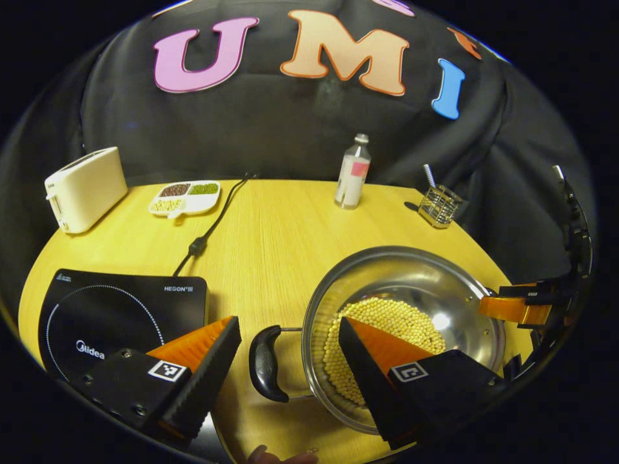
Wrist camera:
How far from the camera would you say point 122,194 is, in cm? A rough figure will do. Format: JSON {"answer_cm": 36}
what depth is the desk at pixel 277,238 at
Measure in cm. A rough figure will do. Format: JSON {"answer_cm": 35}
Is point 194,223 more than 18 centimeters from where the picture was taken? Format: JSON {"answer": true}
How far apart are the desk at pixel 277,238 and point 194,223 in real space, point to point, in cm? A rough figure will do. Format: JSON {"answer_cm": 17}
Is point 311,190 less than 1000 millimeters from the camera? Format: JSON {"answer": true}
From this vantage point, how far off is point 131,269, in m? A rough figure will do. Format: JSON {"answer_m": 0.23}
